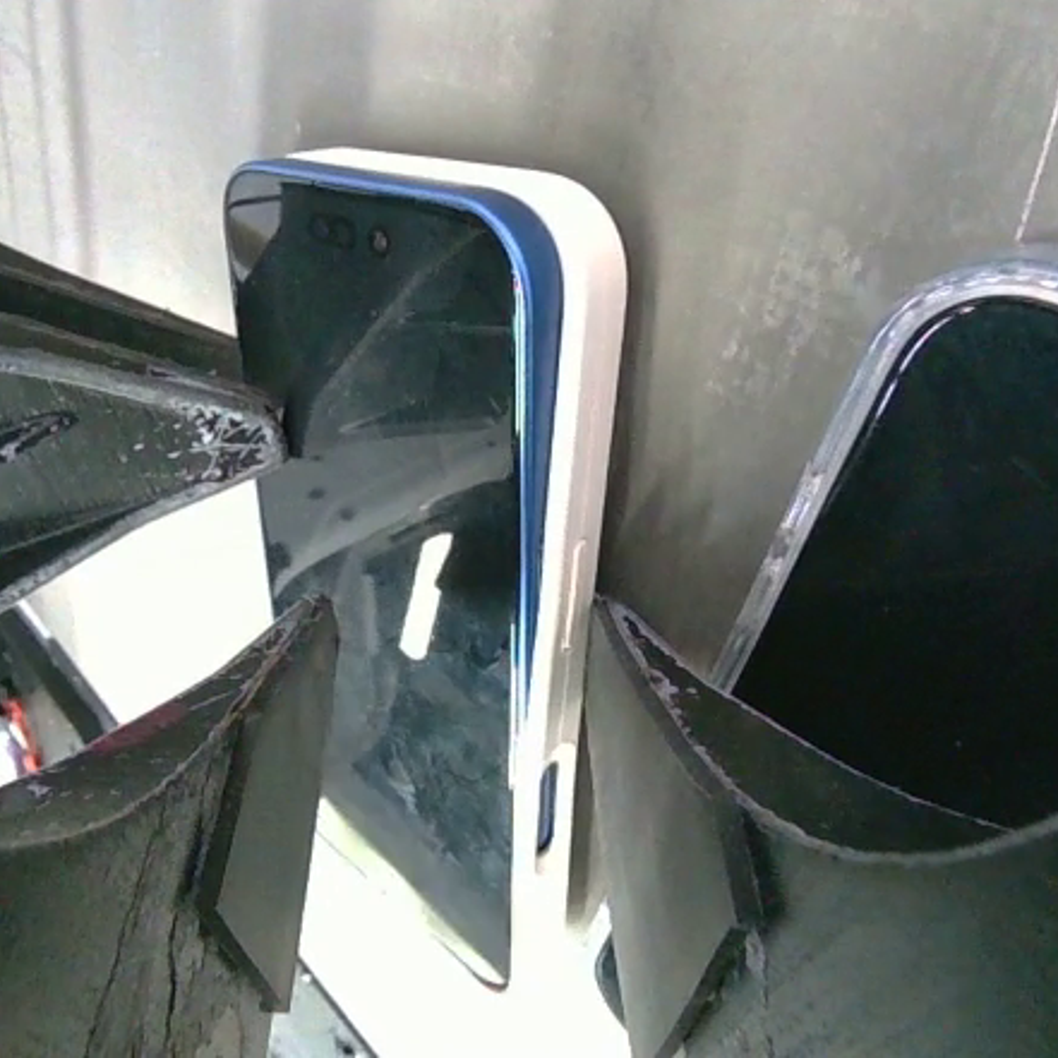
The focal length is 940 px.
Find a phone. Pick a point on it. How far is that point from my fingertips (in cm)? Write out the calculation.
Where the fingertips would meet: pixel (458, 618), depth: about 14.9 cm
Phone: pixel (430, 303), depth: about 12.6 cm
Forward = object depth - fingertip depth = 12.6 - 14.9 = -2.3 cm
Right of the fingertips: about -0.3 cm
Down from the fingertips: about -4.5 cm
Straight-line distance = sqrt(forward^2 + right^2 + down^2) = sqrt((-2.3)^2 + (-0.3)^2 + (-4.5)^2) = 5.1 cm
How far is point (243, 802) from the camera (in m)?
0.084
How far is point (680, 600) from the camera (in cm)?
13.7
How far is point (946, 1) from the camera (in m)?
0.089
